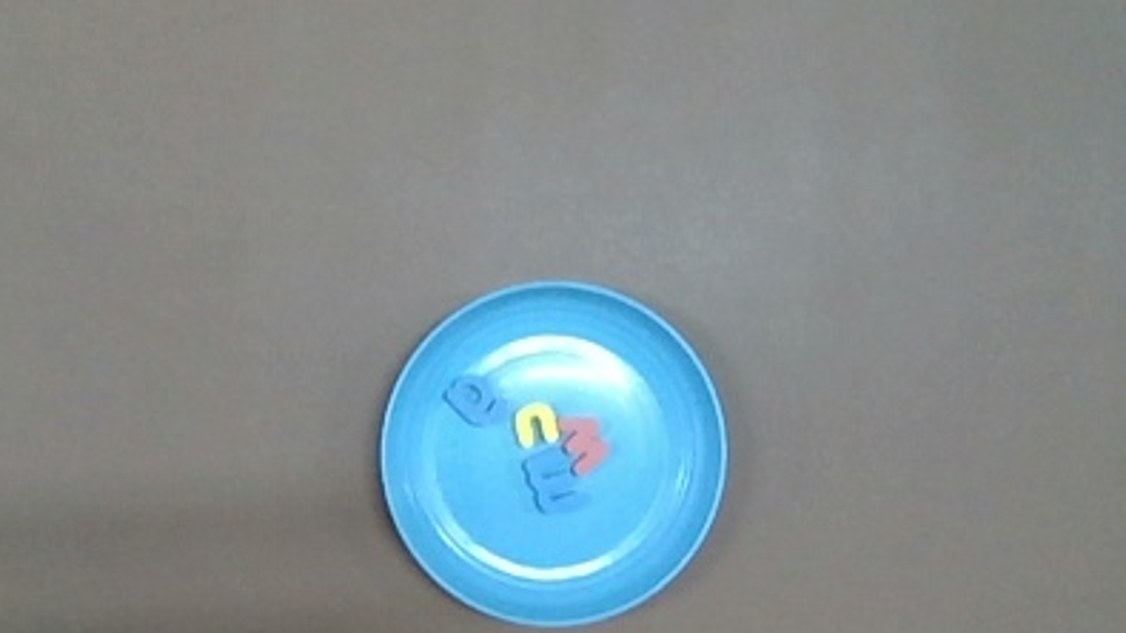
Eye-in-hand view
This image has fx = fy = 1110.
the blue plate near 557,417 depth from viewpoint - 64.6 cm.
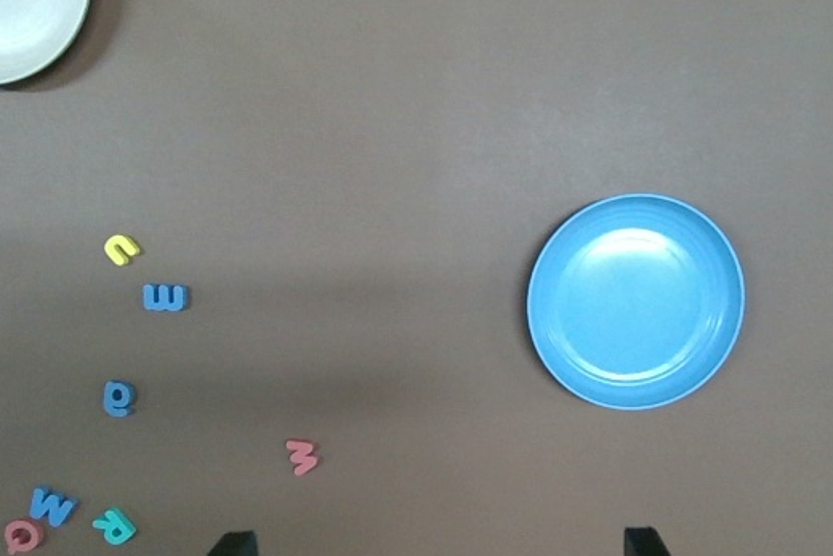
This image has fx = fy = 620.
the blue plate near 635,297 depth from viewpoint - 57.6 cm.
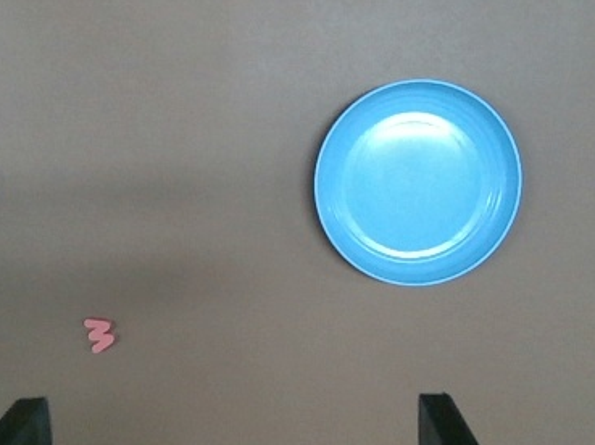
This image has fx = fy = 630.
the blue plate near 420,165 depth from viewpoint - 60.6 cm.
